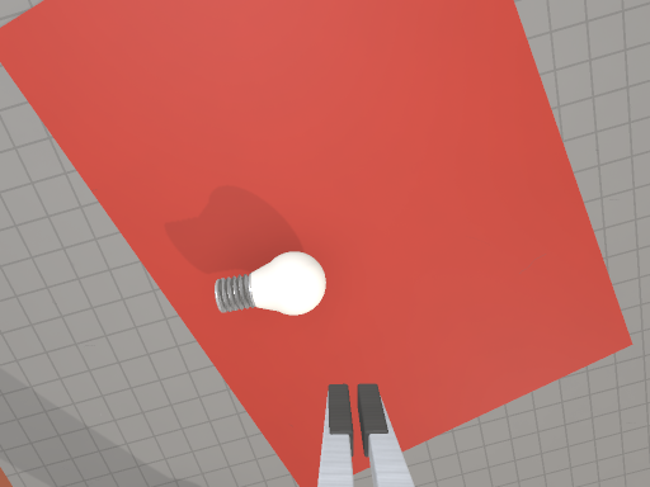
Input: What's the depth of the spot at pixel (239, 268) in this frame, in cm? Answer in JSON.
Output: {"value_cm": 30.0}
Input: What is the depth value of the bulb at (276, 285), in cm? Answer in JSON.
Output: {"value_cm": 26.0}
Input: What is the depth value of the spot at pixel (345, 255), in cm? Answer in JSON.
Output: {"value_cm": 30.1}
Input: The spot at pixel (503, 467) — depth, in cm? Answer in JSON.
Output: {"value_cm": 36.3}
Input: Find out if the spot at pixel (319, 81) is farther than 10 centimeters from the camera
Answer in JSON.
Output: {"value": true}
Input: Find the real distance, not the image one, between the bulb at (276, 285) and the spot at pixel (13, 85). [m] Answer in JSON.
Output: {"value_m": 0.224}
